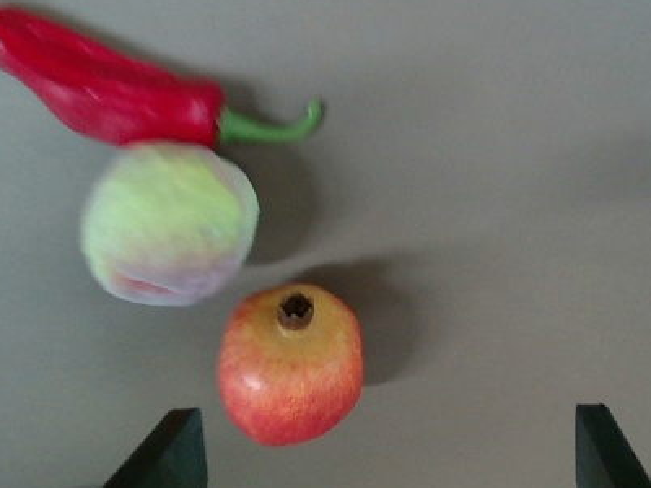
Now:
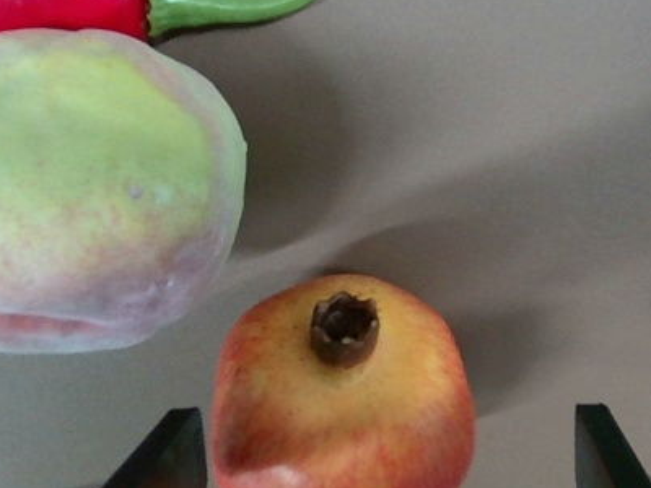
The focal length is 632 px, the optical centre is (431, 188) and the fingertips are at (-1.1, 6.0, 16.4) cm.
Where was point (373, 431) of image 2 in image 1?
[301, 364]
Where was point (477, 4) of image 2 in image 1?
[396, 144]
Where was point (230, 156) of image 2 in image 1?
[250, 217]
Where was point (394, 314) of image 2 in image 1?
[323, 307]
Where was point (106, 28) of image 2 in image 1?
[196, 141]
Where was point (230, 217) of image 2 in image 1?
[245, 246]
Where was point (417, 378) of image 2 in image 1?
[329, 342]
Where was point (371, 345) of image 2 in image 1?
[307, 321]
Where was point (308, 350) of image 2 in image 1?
[275, 319]
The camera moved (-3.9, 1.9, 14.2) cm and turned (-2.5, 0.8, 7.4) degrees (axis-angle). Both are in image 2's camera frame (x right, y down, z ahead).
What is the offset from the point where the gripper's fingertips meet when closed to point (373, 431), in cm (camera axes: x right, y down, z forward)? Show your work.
In image 1: (301, 364)
Lens distortion: small
Corrected for the turn = (301, 364) rotated by (2.5, -0.8, -7.4) degrees = (315, 351)
Disparity in y = 351 - 431 = -80 px
Pixels from centre = 351 - 188 = 163 px
Depth = (focal length · move down - pixels from centre · move ahead) / disparity = (632 · 1.9 - 163 · 14.2) / (-80) = (1200.8 - 2314.6) / (-80) = -1113.8 / (-80) = 13.9 cm
Right of the camera = (x - centre x) · depth / focal length = (373 - 431) · 13.9 / 632 = -1.3 cm
Down from the camera = (y - centre y) · depth / focal length = (431 - 188) · 13.9 / 632 = 5.3 cm
From the fingertips = (right, down, depth) - fingertips = (-1.3, 5.3, 13.9) - (-1.1, 6.0, 16.4) = (-0.2, -0.7, -2.5) cm
If I closed now, would that point be between the fingertips? yes
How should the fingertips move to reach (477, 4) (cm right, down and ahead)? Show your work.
In image 1: (396, 144)
Lens distortion: small
Corrected for the turn = (396, 144) rotated by (2.5, -0.8, -7.4) degrees = (380, 122)
Disparity in y = 122 - 4 = 118 px
Pixels from centre = 122 - 188 = -66 px
Depth = (focal length · move down - pixels from centre · move ahead) / disparity = (632 · 1.9 - (-66) · 14.2) / 118 = (1200.8 - (-937.2)) / 118 = 2138 / 118 = 18.1 cm
Right of the camera = (x - centre x) · depth / focal length = (477 - 431) · 18.1 / 632 = 1.3 cm
Down from the camera = (y - centre y) · depth / focal length = (4 - 188) · 18.1 / 632 = -5.3 cm
From the fingertips = (right, down, depth) - fingertips = (1.3, -5.3, 18.1) - (-1.1, 6.0, 16.4) = (2.4, -11.3, 1.7) cm
If I closed now, would that point be between the fingertips? no
